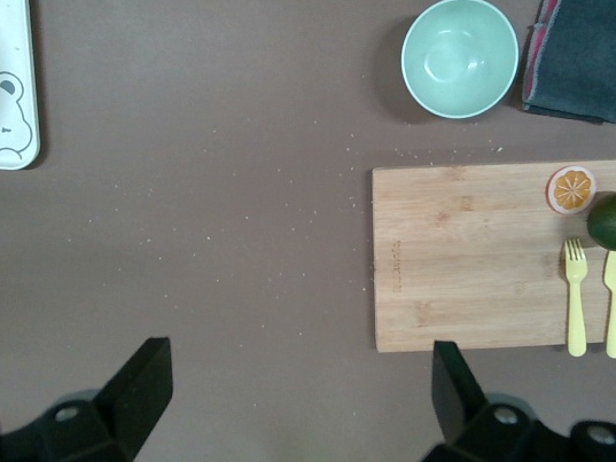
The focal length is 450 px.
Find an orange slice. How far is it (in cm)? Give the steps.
Location: (574, 187)
Opposite edges: (547, 190), (595, 190)
Size in pixels = 595 - 547 = 48 px
Physical size ≈ 5.7 cm
Distance = focal length * physical size / size in pixels = 450 * 5.7 / 48 = 53.4 cm
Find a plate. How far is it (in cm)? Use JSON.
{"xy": [2, 131], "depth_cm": 51.5}
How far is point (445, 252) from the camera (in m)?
0.54
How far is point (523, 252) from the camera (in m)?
0.54
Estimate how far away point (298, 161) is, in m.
0.53
